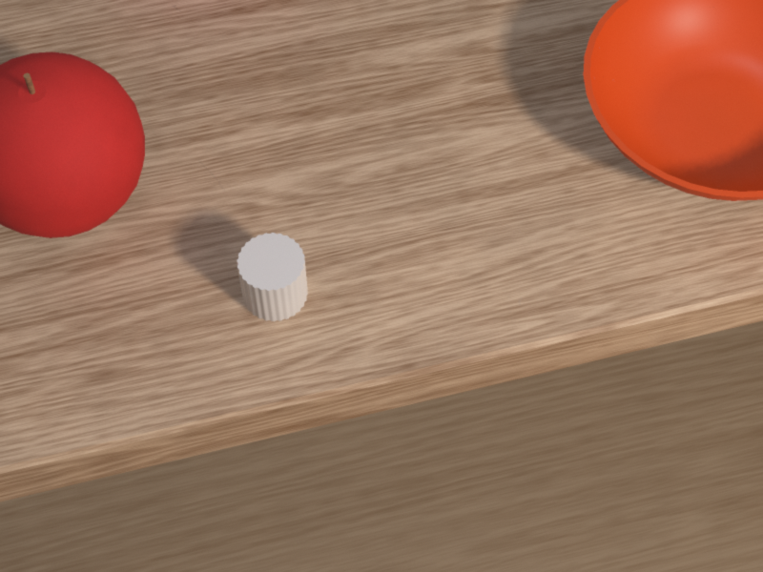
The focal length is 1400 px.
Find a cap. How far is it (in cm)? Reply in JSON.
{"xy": [273, 276], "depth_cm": 56.6}
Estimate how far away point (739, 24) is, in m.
0.65
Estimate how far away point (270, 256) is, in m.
0.57
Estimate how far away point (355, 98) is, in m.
0.65
